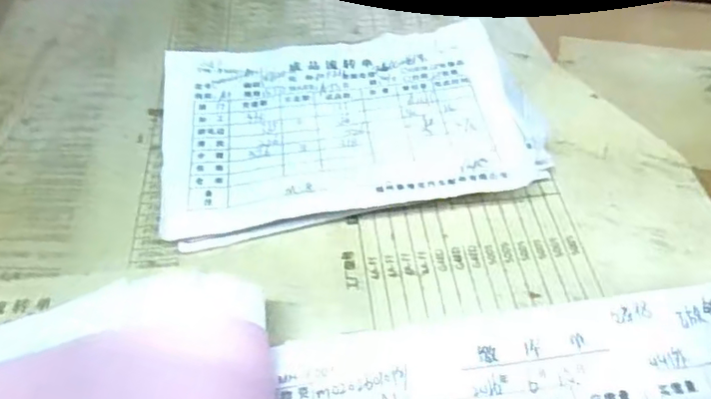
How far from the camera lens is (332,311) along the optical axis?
20.8 centimetres

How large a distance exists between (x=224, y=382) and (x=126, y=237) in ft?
0.299

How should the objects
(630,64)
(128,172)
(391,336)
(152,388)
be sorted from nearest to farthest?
(152,388)
(391,336)
(128,172)
(630,64)

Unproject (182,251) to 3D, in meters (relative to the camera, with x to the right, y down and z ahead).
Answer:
(-0.066, 0.020, 0.224)

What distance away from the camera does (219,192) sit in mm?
234

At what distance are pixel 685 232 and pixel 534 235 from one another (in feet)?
0.189

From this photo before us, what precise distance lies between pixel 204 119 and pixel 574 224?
16.1 centimetres

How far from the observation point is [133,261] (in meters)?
0.224

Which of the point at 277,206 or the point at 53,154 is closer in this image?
the point at 277,206

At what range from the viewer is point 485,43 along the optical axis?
280mm

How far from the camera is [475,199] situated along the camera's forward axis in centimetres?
23.8

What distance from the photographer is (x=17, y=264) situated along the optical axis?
22.8 centimetres

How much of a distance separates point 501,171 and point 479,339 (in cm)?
7.1

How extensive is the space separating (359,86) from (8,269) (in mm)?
163

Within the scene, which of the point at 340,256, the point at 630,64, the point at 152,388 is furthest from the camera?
the point at 630,64

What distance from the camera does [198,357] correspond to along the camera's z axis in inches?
6.55

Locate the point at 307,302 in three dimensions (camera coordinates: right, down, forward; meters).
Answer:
(-0.017, 0.037, 0.210)

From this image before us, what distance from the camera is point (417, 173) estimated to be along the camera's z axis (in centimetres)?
23.2

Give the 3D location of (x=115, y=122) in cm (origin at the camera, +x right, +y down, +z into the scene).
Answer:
(-11.1, -3.6, 27.1)

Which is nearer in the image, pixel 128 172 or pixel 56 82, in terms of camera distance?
pixel 128 172

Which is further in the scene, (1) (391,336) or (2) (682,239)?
(2) (682,239)

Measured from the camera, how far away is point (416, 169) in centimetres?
23.3

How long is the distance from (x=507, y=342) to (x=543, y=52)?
0.164 metres
